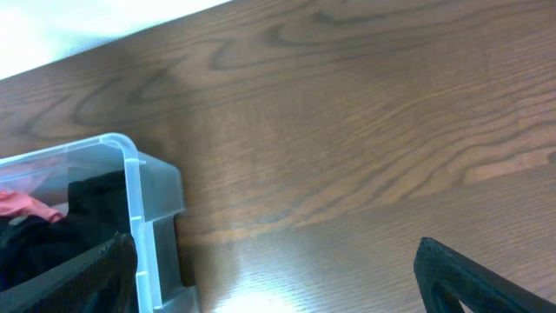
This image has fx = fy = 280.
Right now, the dark garment at (41, 243) is 42.8 centimetres from the gripper tips.
Seen from the wrist camera, the container at (83, 159) is offset from the fingertips by 21.4 centimetres to the left.
The camera sees the container at (83, 159) at a depth of 31.0 centimetres.
